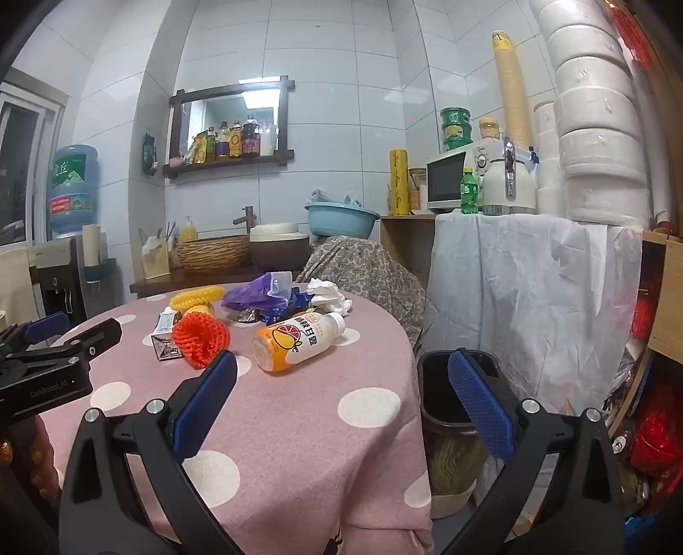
will need to grip the juice bottle at (281, 346), how wide is it
Measure in centimeters. Return JSON. -> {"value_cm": 6}
From the camera's point of view, which is nearer: the white tissue at (325, 293) or the juice bottle at (281, 346)? Return JSON. -> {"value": "juice bottle"}
